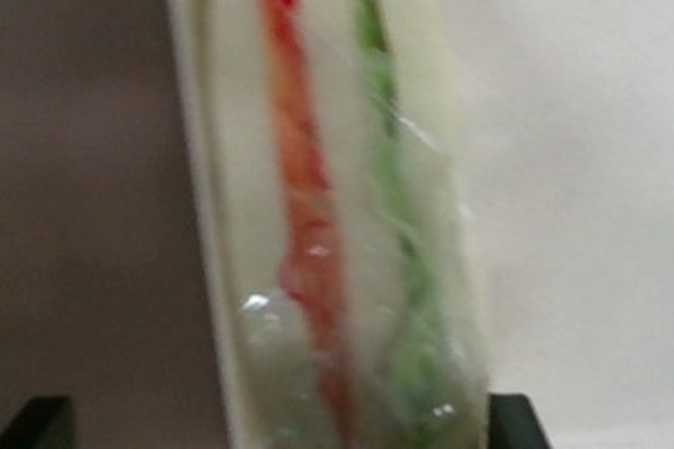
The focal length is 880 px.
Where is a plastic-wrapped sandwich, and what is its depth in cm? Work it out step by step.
Position in the image: (327, 96)
Edge pixels: (234, 315), (473, 284)
Span in pixels = √((473 − 234)² + (315 − 284)²) = 241 px
Real span ≈ 4.3 cm
Distance = focal length × real span / span in pixels = 880 × 4.3 / 241 = 15.7 cm
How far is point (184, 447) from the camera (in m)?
0.26
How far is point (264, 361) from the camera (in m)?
0.15
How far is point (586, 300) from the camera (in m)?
0.24
